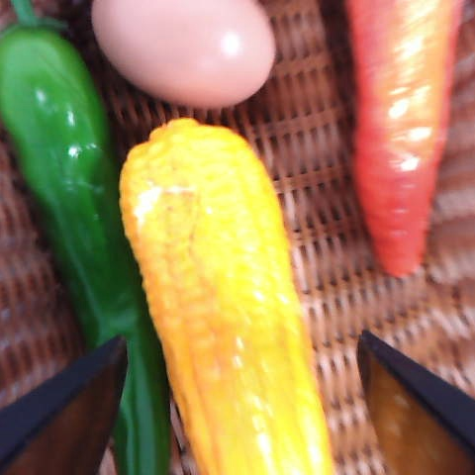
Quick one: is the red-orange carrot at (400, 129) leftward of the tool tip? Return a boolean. false
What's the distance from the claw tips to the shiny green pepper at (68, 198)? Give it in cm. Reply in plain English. The separation between the fingertips and the shiny green pepper at (68, 198) measures 7.2 centimetres.
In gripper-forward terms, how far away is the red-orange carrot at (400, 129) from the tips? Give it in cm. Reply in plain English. Ignoring sideways offset, the red-orange carrot at (400, 129) is ahead of the fingertips along the approach axis by 4.5 centimetres.
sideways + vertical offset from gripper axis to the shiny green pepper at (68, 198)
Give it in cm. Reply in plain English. In gripper coordinates, pointing the fingers straight at the shiny green pepper at (68, 198) calls for a shift of 5.6 centimetres to the left and 3.3 centimetres up.
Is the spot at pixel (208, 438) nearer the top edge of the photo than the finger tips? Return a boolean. False.
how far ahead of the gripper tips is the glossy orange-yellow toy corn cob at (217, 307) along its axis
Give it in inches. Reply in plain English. Along the tool axis, the glossy orange-yellow toy corn cob at (217, 307) sits beyond the tool tip by 0.2 inches.
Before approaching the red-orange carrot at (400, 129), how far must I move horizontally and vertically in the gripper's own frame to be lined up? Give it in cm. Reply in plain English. Aligning the claw with the red-orange carrot at (400, 129) in the gripper's own frame takes 5.0 centimetres to the right and 5.3 centimetres up.
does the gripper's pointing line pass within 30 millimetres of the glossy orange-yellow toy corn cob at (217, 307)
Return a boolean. true
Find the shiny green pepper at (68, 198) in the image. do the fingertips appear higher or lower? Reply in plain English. The fingertips are lower in the image.
